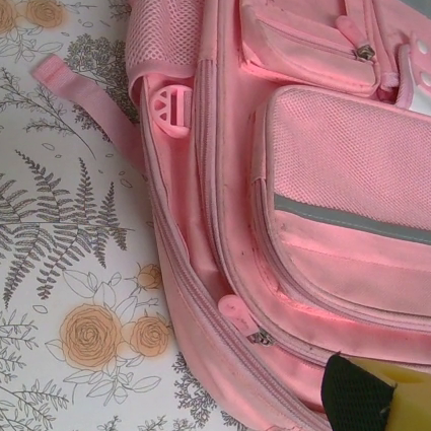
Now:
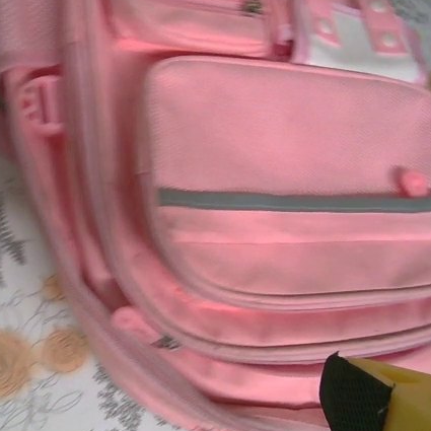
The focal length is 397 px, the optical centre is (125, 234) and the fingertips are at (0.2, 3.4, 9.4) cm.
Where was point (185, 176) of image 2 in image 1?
[296, 189]
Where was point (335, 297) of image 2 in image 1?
[428, 321]
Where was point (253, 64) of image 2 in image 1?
[363, 102]
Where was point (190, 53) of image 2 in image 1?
[308, 84]
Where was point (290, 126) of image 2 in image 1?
[390, 161]
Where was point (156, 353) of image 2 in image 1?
[250, 346]
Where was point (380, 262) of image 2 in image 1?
out of view
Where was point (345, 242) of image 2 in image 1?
out of view
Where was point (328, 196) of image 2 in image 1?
[421, 229]
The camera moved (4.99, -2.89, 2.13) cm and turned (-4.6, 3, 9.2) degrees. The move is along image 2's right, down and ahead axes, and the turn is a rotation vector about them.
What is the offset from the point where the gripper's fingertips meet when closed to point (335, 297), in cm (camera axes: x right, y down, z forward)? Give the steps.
Same point in image 1: (428, 321)
Lens distortion: small
Without the rotation = (428, 321) rotated by (4.6, -3, -9.2) degrees = (401, 240)
Shift in x = 401 - 335 = 66 px
Pixels from centre = 401 - 125 = 276 px
Depth = (focal length * move right - pixels from centre * move ahead) / shift = (397 * 4.99 - 276 * 2.13) / 66 = (1981.03 - 587.88) / 66 = 1393.15 / 66 = 21.1 cm
Right of the camera = (x - centre x) * depth / focal length = (335 - 125) * 21.1 / 397 = 11.2 cm
Down from the camera = (y - centre y) * depth / focal length = (297 - 234) * 21.1 / 397 = 3.3 cm
Offset = (right, down, depth) - fingertips = (11.2, 3.3, 21.1) - (0.2, 3.4, 9.4) = (11.0, -0.1, 11.7) cm
Between the fingers? no
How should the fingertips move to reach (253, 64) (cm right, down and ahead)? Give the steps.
Same point in image 1: (363, 102)
Lens distortion: small
Without the rotation = (363, 102) rotated by (4.6, -3, -9.2) degrees = (317, 35)
Shift in x = 317 - 253 = 64 px
Pixels from centre = 317 - 125 = 192 px
Depth = (focal length * move right - pixels from centre * move ahead) / shift = (397 * 4.99 - 192 * 2.13) / 64 = (1981.03 - 408.96) / 64 = 1572.07 / 64 = 24.6 cm
Right of the camera = (x - centre x) * depth / focal length = (253 - 125) * 24.6 / 397 = 7.9 cm
Down from the camera = (y - centre y) * depth / focal length = (64 - 234) * 24.6 / 397 = -10.5 cm
Offset = (right, down, depth) - fingertips = (7.9, -10.5, 24.6) - (0.2, 3.4, 9.4) = (7.7, -13.9, 15.2) cm
Between the fingers? no
